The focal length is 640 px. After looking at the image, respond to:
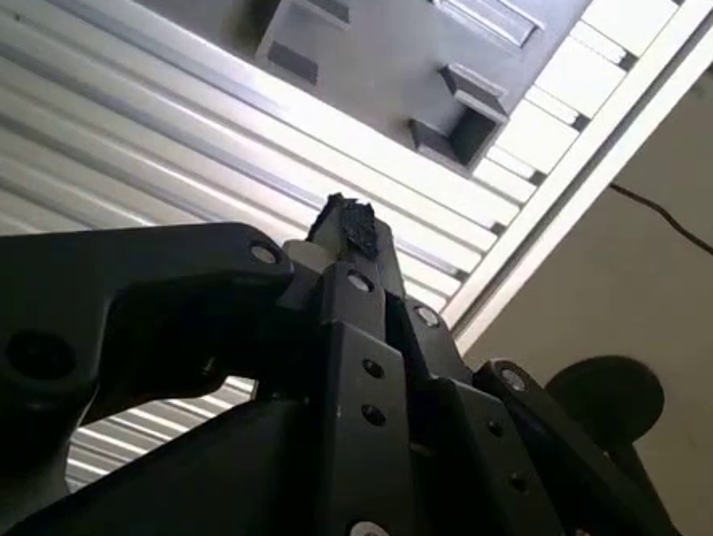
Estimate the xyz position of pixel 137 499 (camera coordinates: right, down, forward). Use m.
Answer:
(-0.022, 0.023, 0.063)

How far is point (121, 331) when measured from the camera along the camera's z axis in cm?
8.7

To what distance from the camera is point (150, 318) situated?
9.1 centimetres

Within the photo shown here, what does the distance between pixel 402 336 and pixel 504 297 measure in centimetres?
32.8

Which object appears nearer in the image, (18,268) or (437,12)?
(18,268)

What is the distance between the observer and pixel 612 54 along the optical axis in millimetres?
348

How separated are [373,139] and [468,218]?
0.082 m

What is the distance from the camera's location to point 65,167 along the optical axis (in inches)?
14.56

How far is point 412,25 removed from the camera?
0.329 metres

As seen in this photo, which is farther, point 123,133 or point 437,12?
point 123,133

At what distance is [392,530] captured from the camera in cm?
6.6

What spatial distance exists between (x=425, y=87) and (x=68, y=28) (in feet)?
0.631

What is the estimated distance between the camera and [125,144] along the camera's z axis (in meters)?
0.365

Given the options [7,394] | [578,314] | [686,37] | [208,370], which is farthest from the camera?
[578,314]

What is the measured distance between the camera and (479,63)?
0.340 m

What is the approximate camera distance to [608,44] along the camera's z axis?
345 millimetres

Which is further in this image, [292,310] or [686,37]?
[686,37]

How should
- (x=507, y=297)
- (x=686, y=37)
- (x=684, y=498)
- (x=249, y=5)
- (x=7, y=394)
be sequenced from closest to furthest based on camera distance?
(x=7, y=394) → (x=249, y=5) → (x=686, y=37) → (x=507, y=297) → (x=684, y=498)

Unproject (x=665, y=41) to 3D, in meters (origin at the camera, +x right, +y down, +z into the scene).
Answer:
(0.166, -0.122, 0.345)

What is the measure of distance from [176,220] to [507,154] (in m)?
0.204

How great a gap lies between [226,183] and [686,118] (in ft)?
3.668

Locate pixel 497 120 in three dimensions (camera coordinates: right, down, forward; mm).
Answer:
(70, -74, 320)

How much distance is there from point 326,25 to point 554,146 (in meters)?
0.149
